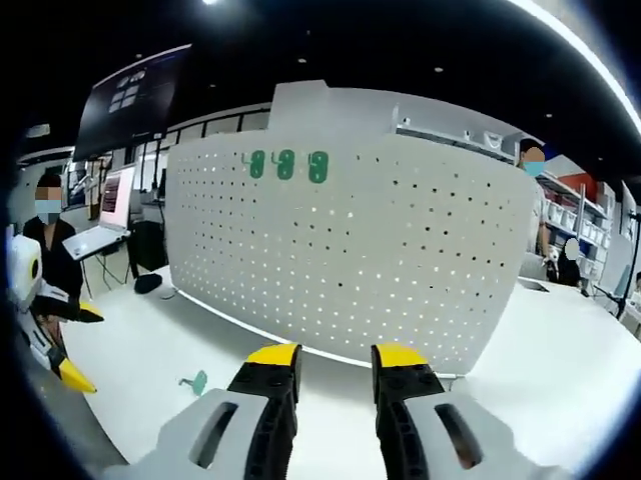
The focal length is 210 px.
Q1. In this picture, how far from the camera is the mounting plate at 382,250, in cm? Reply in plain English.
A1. The mounting plate at 382,250 appears at a camera distance of 27.7 centimetres.

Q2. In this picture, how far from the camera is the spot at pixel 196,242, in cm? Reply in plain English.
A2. The spot at pixel 196,242 appears at a camera distance of 37.4 centimetres.

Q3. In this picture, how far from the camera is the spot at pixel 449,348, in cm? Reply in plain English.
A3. The spot at pixel 449,348 appears at a camera distance of 28.1 centimetres.

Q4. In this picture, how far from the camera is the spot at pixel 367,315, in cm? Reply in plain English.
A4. The spot at pixel 367,315 appears at a camera distance of 30.6 centimetres.

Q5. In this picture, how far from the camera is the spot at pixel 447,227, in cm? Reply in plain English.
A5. The spot at pixel 447,227 appears at a camera distance of 24.6 centimetres.

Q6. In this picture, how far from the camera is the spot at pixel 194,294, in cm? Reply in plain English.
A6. The spot at pixel 194,294 appears at a camera distance of 41.8 centimetres.

